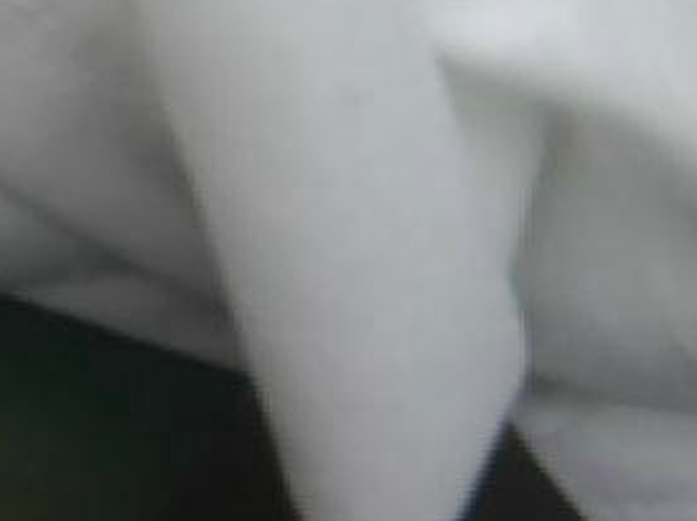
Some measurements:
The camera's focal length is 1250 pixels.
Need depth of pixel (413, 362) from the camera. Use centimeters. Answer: Pixel (413, 362) sits about 8.8 cm away.
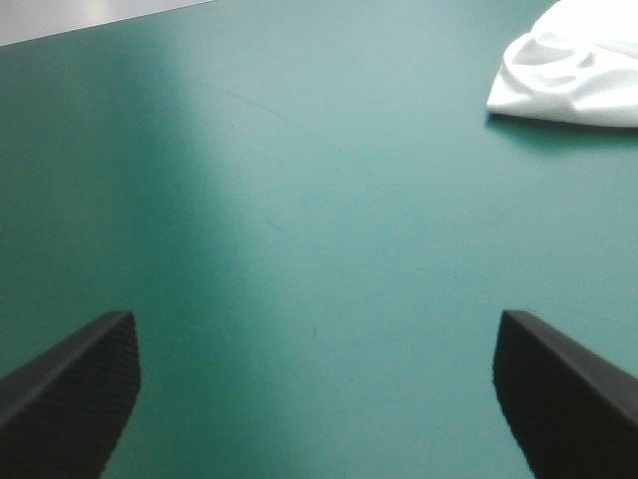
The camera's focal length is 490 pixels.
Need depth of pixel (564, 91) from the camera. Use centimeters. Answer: Pixel (564, 91) sits about 37.0 cm away.
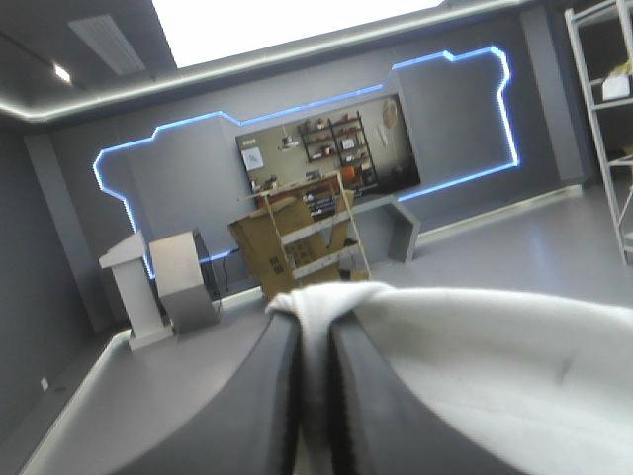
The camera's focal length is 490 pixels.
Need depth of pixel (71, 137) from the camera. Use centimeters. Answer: Pixel (71, 137) sits about 539.9 cm away.
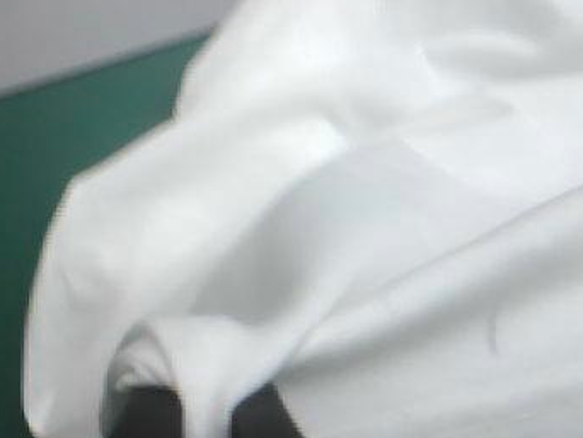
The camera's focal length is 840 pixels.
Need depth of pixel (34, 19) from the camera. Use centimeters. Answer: Pixel (34, 19) sits about 40.3 cm away.
